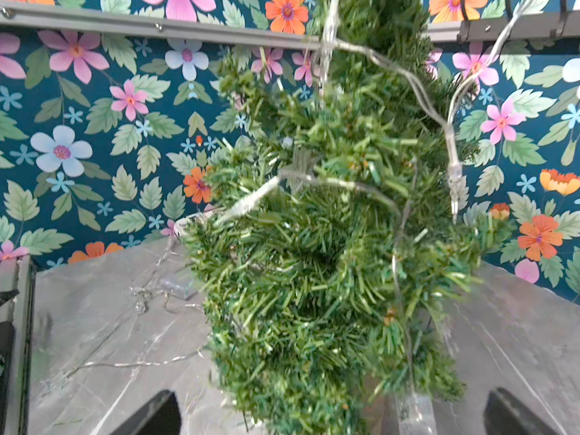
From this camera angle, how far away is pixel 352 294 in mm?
156

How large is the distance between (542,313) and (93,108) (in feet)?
2.891

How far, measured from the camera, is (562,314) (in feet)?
1.476

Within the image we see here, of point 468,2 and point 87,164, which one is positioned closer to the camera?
point 468,2

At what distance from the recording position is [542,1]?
44.4 centimetres

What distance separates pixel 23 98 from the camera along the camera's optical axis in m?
0.599

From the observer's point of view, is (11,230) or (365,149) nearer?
(365,149)

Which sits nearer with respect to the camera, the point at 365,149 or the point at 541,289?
the point at 365,149

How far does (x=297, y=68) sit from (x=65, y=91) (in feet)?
1.681

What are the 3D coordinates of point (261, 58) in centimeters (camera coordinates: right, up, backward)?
(-6.2, 36.0, -77.6)

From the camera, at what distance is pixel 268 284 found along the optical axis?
0.559 feet

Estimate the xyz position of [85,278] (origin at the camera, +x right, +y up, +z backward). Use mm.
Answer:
(-364, -104, -600)

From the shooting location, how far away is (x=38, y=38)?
0.585m

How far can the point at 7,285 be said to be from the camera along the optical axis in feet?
1.921

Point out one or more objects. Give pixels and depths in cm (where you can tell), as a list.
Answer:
- clear string light (413, 81)
- clear plastic strip (418, 434)
- table (136, 364): 41.9 cm

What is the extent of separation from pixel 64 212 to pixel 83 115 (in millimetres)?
186

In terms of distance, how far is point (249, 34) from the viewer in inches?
28.71

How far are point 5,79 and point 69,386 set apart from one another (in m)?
0.487
